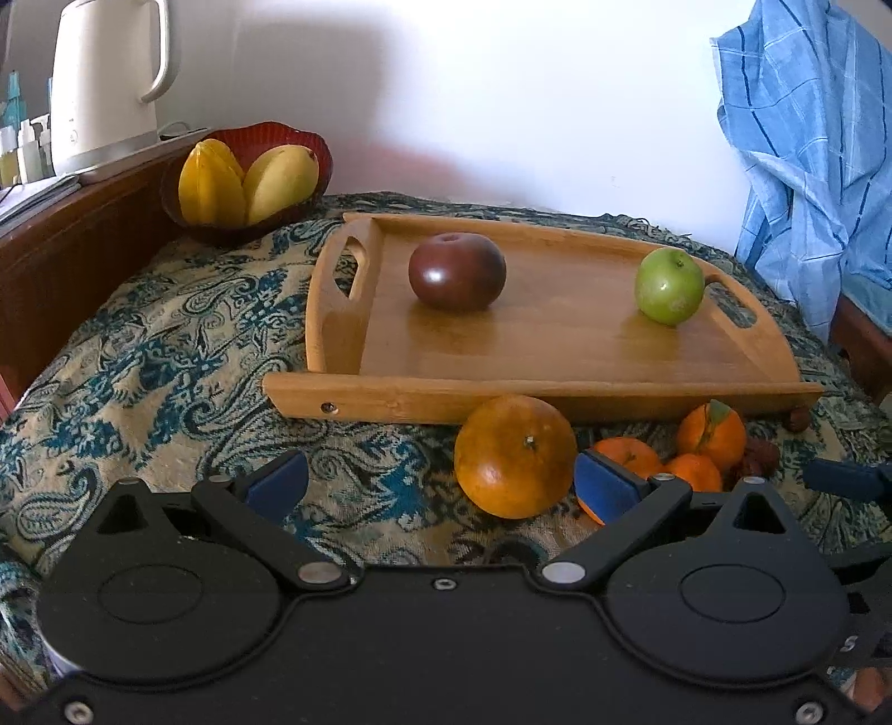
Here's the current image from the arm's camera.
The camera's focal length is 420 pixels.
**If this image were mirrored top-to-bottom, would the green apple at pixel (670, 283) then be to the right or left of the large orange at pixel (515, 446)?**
right

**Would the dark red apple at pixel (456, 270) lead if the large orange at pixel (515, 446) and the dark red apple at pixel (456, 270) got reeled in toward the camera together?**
no

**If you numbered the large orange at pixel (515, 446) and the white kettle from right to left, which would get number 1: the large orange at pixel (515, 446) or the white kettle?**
the large orange

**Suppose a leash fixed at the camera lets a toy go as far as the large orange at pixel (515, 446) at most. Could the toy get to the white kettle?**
no

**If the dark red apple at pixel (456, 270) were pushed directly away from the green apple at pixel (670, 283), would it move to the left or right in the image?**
left

